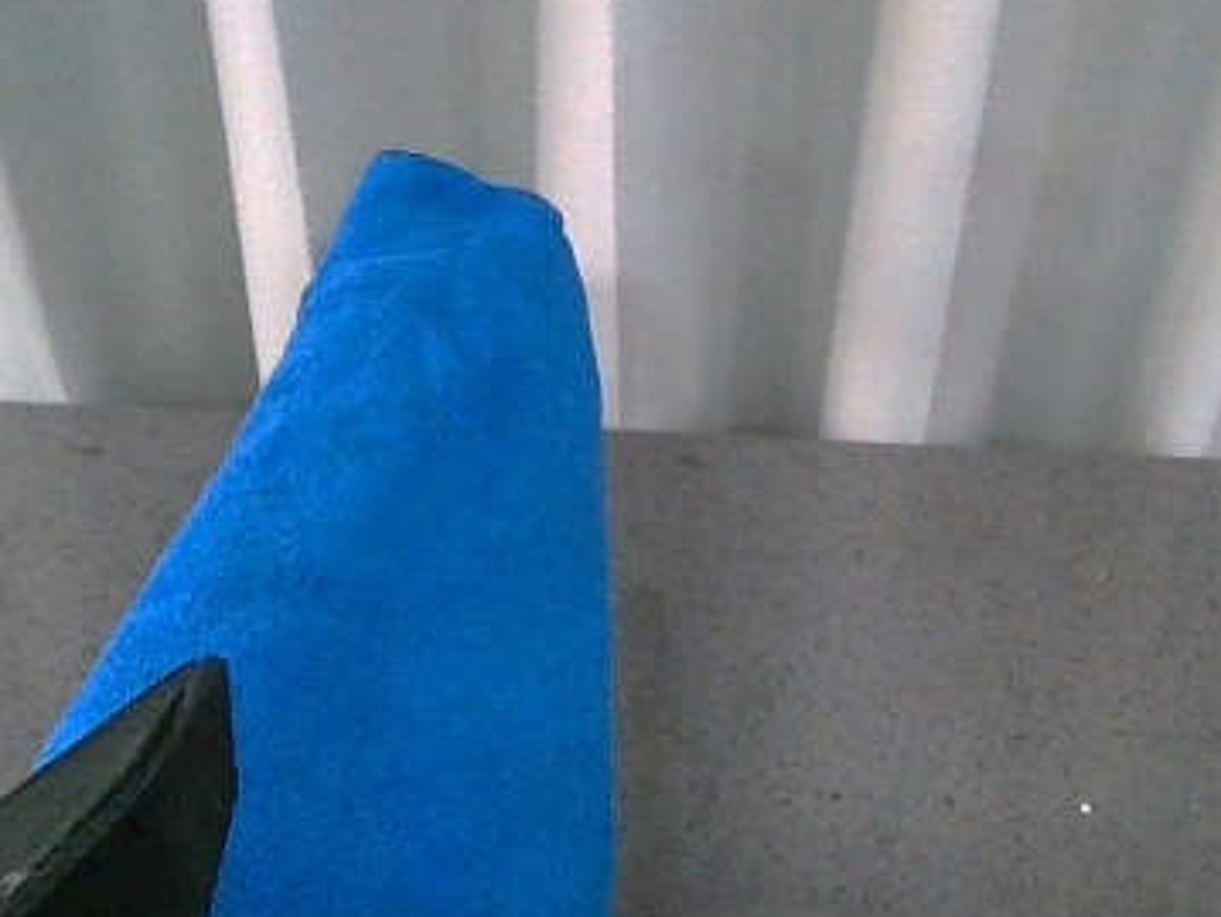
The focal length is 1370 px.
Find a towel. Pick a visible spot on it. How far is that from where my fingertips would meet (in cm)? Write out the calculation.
Where the fingertips would meet: pixel (772, 719), depth ≈ 10.2 cm
Towel: pixel (400, 618), depth ≈ 33.2 cm
Forward = object depth - fingertip depth = 33.2 - 10.2 = 23.0 cm
Right of the fingertips ≈ -7.0 cm
Down from the fingertips ≈ 2.4 cm
Straight-line distance = √(forward² + right² + down²) = √(23.0² + (-7.0)² + 2.4²) = 24.2 cm
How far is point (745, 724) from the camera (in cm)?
50.8
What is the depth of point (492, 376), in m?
0.419
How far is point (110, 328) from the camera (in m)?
0.687
